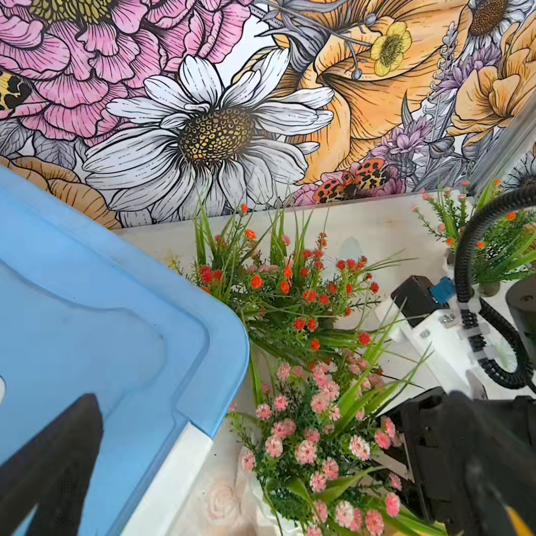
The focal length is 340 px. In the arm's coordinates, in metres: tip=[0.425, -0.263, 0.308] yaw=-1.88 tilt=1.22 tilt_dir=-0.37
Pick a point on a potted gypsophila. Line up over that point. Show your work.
Potted gypsophila: pixel (506, 255)
Where the gripper would land: (217, 515)
Offset right in the picture ≈ 0.323 m
Offset up in the picture ≈ 0.229 m
Picture right, in the arm's axes = (cos(yaw), sin(yaw)) = (cos(-1.88), sin(-1.88)) = (-0.304, -0.953)
Picture up, in the arm's axes = (-sin(yaw), cos(yaw)) = (0.953, -0.304)
Move = offset right * picture right + offset up * picture up = 0.323 * (-0.304, -0.953) + 0.229 * (0.953, -0.304) = (0.120, -0.377) m
Goal = tip + move = (0.425, -0.263) + (0.120, -0.377) = (0.545, -0.640) m
Distance to move = sqrt(0.120^2 + (-0.377)^2) = 0.396 m
Lined up already (within 0.02 m)? 0.396 >= 0.02, so no
